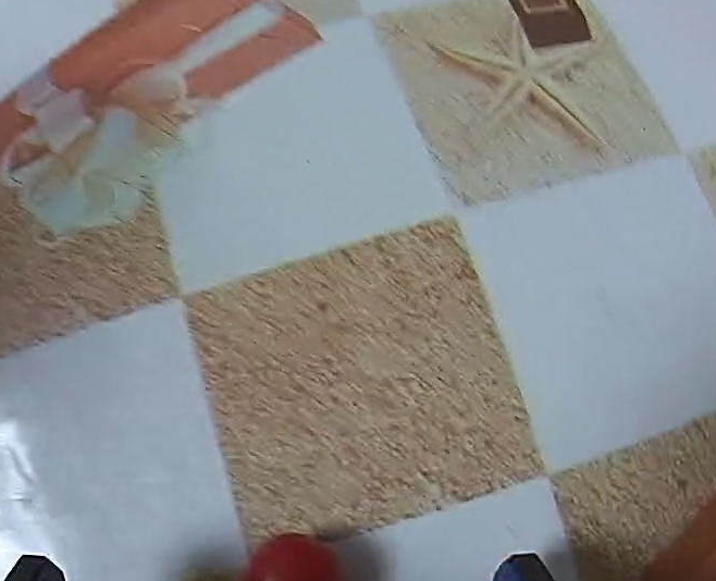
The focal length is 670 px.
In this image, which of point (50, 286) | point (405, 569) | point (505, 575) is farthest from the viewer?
point (50, 286)

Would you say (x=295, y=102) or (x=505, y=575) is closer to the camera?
(x=505, y=575)

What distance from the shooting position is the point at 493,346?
145 millimetres

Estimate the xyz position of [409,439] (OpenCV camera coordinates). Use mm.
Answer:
(11, 31, 139)

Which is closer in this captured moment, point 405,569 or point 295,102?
point 405,569

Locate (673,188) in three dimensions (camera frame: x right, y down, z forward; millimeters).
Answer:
(80, -28, 156)

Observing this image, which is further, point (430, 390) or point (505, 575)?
point (430, 390)

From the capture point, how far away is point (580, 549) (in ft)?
0.425

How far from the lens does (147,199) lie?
0.158m

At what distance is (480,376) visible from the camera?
0.471ft

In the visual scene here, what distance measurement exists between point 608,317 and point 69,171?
0.138m

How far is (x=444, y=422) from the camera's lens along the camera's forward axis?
0.140 meters

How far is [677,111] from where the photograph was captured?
0.536 ft

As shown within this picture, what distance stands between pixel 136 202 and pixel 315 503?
8.4 cm

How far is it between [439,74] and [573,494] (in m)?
0.108

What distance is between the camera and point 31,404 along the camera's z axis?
142 mm

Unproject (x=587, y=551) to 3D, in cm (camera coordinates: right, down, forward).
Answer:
(5.0, 5.4, 12.9)

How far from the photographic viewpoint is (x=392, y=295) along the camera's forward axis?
150 millimetres

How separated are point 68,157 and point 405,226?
8.9 cm

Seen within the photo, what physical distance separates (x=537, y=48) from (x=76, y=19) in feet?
0.434

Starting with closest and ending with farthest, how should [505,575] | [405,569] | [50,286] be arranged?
[505,575] → [405,569] → [50,286]

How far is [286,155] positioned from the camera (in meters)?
0.161

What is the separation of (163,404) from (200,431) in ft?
0.035
